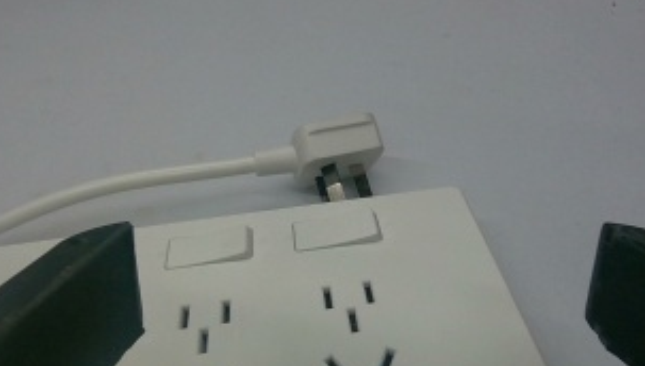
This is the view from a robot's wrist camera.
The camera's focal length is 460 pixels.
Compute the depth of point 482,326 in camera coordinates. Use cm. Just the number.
13.4
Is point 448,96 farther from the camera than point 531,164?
Yep.
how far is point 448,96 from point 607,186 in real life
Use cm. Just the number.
9.7
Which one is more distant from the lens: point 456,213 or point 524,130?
point 524,130
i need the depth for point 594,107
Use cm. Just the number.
25.2
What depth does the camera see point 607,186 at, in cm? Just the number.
20.8
